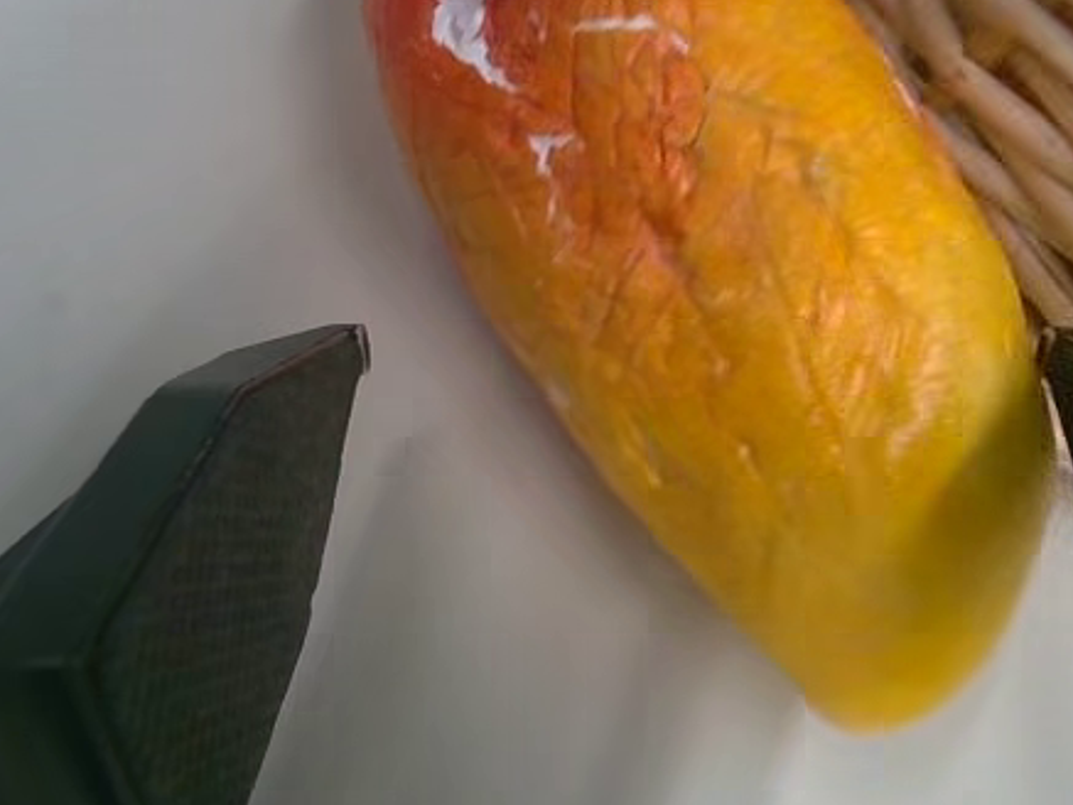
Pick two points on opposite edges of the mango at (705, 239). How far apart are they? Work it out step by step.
True size ≈ 4.5 cm
Opposite edges: (524, 363), (908, 101)
Apparent size = √((908 − 524)² + (363 − 101)²) = 465 px
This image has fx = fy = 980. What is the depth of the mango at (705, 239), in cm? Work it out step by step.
Depth = focal length × true size ÷ apparent size = 980 × 4.5 ÷ 465 = 9.5 cm
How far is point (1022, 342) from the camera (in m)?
0.095
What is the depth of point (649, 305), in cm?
8.8
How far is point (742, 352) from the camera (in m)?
0.086
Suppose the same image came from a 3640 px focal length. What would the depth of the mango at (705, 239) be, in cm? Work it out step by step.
Depth = focal length × true size ÷ apparent size = 3640 × 4.5 ÷ 465 = 35.2 cm
